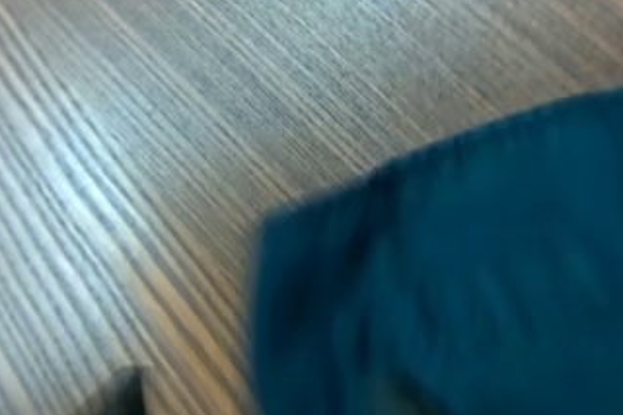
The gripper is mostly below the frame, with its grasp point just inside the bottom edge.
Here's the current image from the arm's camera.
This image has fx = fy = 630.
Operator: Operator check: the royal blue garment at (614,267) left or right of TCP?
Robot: Going by the photo, right.
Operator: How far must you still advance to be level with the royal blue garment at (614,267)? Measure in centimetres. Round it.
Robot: About 4 centimetres.
